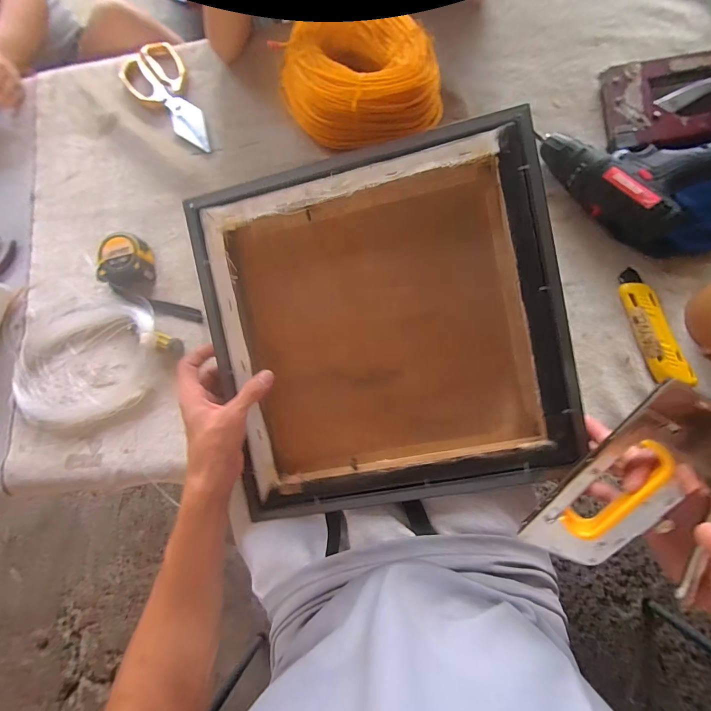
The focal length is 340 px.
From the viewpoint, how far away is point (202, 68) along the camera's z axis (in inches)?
21.70

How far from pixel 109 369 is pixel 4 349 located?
6.97 inches

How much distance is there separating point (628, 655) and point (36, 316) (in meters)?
1.553

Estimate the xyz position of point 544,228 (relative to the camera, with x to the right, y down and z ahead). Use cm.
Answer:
(16.8, -11.3, 30.2)

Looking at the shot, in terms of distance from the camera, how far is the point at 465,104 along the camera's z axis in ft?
1.595

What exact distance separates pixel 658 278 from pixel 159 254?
0.666m

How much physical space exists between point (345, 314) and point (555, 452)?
0.236 metres

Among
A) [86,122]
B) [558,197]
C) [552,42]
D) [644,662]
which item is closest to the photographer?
[558,197]

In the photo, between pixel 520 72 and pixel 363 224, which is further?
pixel 520 72

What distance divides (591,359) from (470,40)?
50.9 cm

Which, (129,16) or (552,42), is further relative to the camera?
(129,16)

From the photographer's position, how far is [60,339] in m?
0.478

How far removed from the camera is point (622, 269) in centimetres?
41.5

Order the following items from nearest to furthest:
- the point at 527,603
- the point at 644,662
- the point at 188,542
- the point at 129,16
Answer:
1. the point at 188,542
2. the point at 527,603
3. the point at 129,16
4. the point at 644,662

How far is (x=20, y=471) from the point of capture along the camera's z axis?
45.4 cm

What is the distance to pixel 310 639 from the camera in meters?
0.342

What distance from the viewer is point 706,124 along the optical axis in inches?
16.47

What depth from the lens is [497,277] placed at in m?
0.330

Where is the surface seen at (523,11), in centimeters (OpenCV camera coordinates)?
(25.2, -51.7, 51.1)

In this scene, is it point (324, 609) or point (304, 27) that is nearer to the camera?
point (324, 609)

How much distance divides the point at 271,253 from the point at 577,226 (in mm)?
379

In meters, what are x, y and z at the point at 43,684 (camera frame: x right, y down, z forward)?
(-1.037, 1.093, 1.126)

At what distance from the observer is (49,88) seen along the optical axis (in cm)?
57.9
